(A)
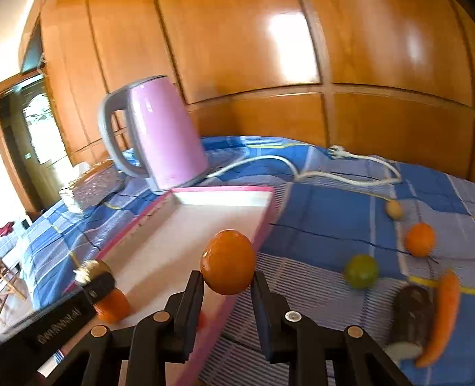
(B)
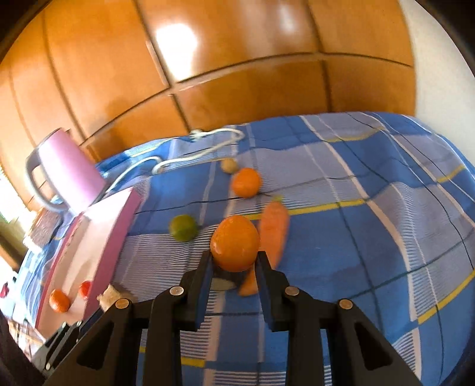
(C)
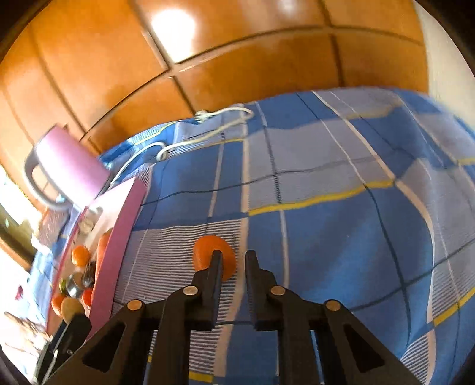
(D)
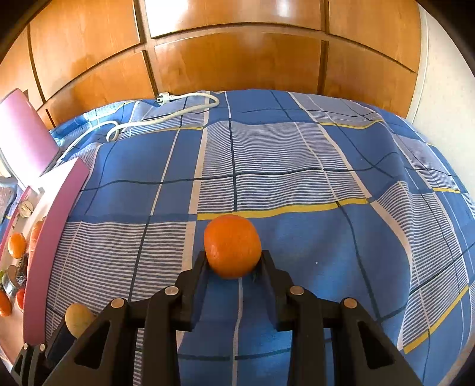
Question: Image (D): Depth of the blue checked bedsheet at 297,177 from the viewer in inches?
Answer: I'd say 6.7 inches.

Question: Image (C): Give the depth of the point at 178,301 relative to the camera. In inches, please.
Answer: 2.7 inches from the camera.

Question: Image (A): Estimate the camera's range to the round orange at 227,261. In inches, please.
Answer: Around 4.2 inches.

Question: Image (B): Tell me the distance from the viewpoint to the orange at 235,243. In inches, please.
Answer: It's about 4.3 inches away.

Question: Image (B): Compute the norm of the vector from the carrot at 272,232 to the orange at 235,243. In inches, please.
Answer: It's about 2.5 inches.

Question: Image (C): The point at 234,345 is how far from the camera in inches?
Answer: About 4.1 inches from the camera.

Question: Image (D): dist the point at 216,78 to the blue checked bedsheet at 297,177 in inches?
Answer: Around 12.4 inches.

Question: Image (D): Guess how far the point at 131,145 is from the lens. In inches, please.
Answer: 8.8 inches or so.

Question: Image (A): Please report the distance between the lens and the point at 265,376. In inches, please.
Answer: Estimated at 4.2 inches.

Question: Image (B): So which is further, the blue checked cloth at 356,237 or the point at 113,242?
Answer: Looks like the point at 113,242.

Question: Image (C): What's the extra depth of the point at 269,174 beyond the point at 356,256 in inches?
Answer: Looks like 3.8 inches.

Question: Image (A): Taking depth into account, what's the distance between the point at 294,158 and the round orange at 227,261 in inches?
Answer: I get 14.9 inches.

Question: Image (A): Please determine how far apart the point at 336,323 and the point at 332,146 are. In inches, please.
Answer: Around 15.3 inches.

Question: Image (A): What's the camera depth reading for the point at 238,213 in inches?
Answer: Its depth is about 11.7 inches.

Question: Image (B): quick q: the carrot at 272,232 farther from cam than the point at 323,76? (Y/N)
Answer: N.

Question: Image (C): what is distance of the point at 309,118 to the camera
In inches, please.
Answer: Somewhere near 10.3 inches.

